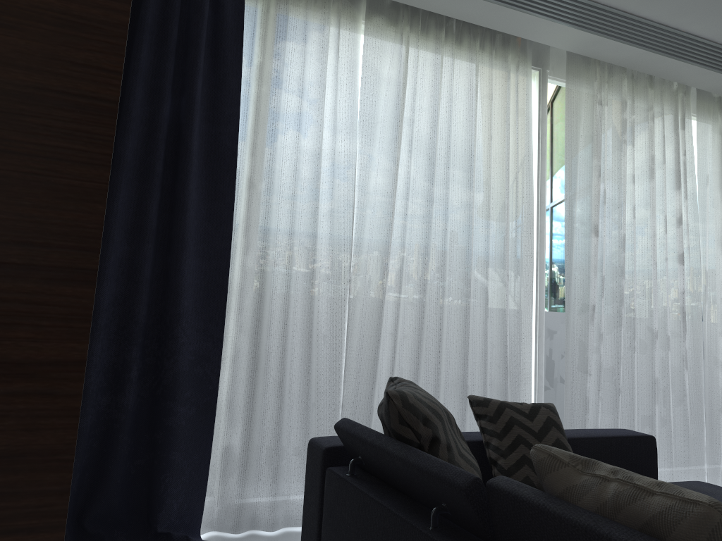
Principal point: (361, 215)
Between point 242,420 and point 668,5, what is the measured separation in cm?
282

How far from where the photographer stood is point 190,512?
2.56m

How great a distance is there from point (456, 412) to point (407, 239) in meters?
0.91

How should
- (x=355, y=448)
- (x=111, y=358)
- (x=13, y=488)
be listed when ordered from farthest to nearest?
(x=111, y=358)
(x=355, y=448)
(x=13, y=488)

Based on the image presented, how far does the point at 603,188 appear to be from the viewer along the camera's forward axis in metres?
3.69

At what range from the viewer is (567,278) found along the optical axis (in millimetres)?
3495

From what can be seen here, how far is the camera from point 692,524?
1.03 m

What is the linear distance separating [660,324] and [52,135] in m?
3.71

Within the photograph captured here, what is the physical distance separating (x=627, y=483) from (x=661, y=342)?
9.53ft

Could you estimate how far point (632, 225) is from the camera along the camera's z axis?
3753mm

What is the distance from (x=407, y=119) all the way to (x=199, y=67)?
3.62 ft

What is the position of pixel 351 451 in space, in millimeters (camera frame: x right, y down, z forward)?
(-33, 811, 2130)

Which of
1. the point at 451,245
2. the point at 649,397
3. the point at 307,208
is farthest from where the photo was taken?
the point at 649,397

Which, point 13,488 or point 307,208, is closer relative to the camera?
point 13,488

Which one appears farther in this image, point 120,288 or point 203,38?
point 203,38

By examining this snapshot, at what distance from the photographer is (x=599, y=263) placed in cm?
362

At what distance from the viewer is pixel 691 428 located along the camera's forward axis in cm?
378

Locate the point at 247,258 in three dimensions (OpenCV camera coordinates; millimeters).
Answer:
(-520, 201, 2846)

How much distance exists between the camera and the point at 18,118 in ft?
3.16

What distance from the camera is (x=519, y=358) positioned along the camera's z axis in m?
3.37

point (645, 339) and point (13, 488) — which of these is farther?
point (645, 339)

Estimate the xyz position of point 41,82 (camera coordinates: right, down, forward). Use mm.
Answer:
(-503, -210, 983)

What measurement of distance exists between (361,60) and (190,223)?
1.30 m
